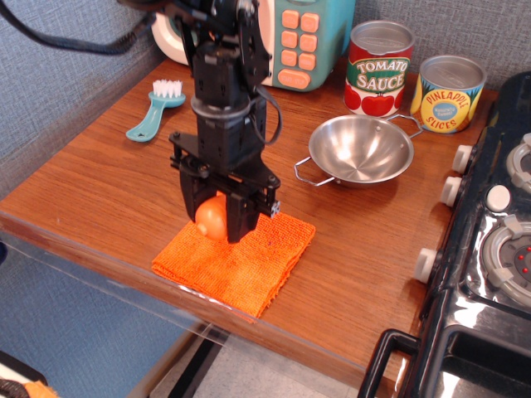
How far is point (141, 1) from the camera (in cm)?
22.7
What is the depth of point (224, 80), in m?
0.317
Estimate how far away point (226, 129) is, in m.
0.336
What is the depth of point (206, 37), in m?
0.337
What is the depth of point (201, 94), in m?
0.331
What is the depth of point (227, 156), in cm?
34.9
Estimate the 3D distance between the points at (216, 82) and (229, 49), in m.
0.024
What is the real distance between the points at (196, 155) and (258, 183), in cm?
5.5
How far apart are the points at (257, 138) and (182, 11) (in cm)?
13.5
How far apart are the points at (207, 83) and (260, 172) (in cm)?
7.2
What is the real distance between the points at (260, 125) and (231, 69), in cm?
6.5
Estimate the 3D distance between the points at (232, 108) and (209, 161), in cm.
5.0
